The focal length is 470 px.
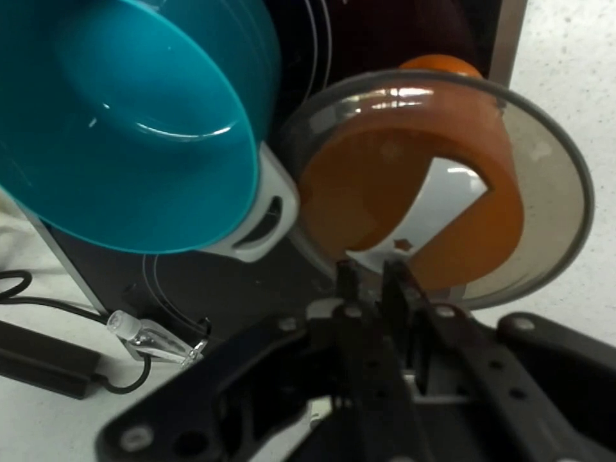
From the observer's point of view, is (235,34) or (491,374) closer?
(491,374)

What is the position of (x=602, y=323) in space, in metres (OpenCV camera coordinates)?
(0.213, 0.067, 0.354)

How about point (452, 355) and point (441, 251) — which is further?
point (441, 251)

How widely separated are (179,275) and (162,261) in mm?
19

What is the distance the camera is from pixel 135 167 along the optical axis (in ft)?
0.768

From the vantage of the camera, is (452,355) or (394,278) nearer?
(452,355)

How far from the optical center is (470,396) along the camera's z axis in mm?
96

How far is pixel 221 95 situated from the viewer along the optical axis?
9.04 inches

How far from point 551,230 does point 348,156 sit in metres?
0.074

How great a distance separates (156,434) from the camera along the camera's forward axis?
8.3 centimetres

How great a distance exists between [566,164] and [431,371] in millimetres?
77

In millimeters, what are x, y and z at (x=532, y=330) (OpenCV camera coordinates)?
(55, 25, 119)

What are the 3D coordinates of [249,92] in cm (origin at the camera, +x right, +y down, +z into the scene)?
(-1.9, -4.5, 15.3)

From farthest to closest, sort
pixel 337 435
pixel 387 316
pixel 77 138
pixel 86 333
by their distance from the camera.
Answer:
pixel 86 333 > pixel 77 138 > pixel 387 316 > pixel 337 435

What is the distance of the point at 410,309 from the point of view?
13.7 centimetres

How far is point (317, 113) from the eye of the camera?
0.515ft

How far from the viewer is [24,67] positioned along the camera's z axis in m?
0.190

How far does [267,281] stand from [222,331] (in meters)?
0.092

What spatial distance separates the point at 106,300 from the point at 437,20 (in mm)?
327

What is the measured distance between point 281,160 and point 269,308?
8.82 inches

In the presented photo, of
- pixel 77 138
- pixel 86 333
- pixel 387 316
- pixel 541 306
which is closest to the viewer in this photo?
pixel 387 316

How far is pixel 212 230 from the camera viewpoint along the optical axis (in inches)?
7.64

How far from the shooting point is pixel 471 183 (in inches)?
5.92
